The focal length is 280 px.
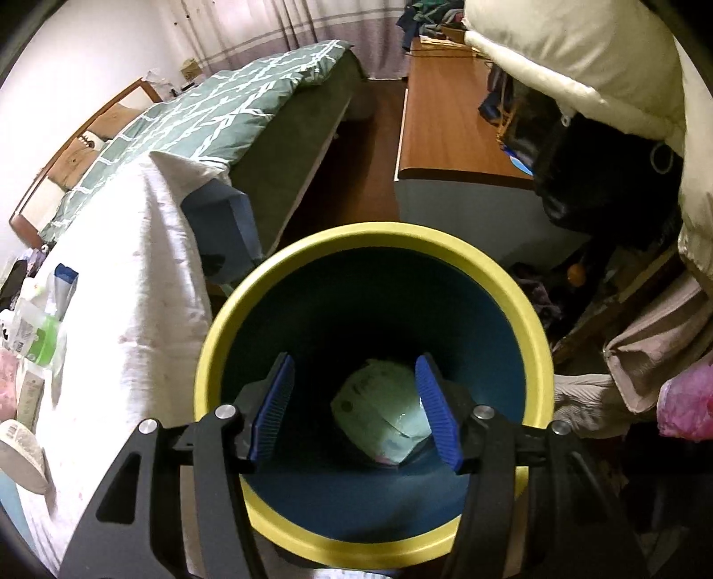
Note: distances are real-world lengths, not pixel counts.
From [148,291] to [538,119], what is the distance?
0.546m

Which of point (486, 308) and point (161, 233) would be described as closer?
point (486, 308)

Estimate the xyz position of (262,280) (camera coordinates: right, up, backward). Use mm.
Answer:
(-70, 8, -202)

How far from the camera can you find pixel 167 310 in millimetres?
199

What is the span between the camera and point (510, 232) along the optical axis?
47.0 cm

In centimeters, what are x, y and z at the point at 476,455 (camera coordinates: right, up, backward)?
(3.4, -4.5, -6.0)

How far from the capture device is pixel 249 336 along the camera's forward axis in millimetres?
204

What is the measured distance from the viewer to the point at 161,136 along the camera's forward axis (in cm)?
99.2

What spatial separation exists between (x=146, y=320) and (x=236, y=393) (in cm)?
9.0

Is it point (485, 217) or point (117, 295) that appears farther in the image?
point (485, 217)

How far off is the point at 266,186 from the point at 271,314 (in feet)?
2.246

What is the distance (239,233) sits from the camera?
1.624 ft

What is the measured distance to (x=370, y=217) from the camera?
47.85 inches

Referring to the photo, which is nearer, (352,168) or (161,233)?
(161,233)

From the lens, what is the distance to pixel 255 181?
2.370 ft

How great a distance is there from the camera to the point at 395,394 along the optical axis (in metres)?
0.338

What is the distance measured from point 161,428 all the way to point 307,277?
0.552 ft

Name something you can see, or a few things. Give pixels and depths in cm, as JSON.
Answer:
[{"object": "green bag", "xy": [383, 412], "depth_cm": 33.1}, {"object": "bin", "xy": [232, 312], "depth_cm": 19.0}]
